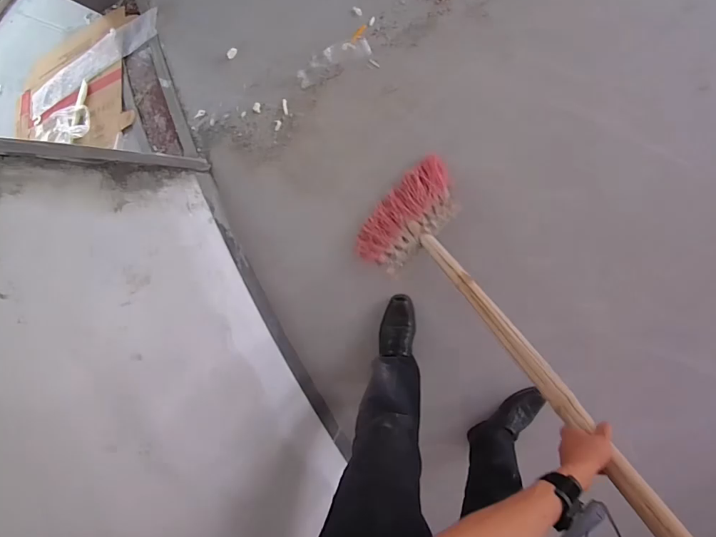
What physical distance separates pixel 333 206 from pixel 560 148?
24.50 inches

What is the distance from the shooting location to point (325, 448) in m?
1.096

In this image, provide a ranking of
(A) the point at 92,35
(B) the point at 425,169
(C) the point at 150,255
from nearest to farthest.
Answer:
(C) the point at 150,255
(B) the point at 425,169
(A) the point at 92,35

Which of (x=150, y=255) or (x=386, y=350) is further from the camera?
(x=386, y=350)

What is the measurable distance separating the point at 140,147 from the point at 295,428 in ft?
3.165

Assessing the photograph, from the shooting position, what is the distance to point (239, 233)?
1.253 meters

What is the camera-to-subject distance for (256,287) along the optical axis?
1.234 m

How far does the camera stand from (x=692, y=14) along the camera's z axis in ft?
3.389

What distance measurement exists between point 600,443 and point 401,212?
0.750 meters

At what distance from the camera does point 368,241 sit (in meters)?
1.138

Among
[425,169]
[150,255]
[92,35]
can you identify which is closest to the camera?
[150,255]

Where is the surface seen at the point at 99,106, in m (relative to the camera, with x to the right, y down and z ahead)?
(-0.919, -0.552, 1.260)

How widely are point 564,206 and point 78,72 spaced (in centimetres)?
170.3

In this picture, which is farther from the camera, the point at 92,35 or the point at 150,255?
the point at 92,35

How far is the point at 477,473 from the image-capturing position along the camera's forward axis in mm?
942

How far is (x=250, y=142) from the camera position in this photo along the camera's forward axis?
1214mm

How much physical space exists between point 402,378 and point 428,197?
44.2 centimetres

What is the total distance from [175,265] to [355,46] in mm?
747

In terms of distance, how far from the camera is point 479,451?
1.053 metres

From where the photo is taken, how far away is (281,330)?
124.4cm

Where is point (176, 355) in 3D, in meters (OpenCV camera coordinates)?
(-0.364, 0.167, 0.807)

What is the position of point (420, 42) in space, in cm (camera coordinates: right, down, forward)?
(15.4, -61.9, 108.0)
